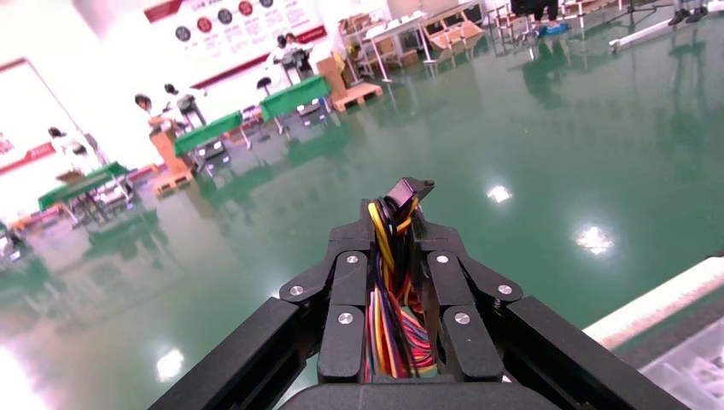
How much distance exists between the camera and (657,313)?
37.6 centimetres

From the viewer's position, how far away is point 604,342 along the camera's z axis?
372mm

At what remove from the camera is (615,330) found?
37.4 centimetres

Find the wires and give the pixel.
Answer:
[388,299]

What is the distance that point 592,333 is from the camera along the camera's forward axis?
379mm

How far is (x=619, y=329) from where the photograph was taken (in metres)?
0.374

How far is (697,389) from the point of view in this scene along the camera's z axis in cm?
34.2
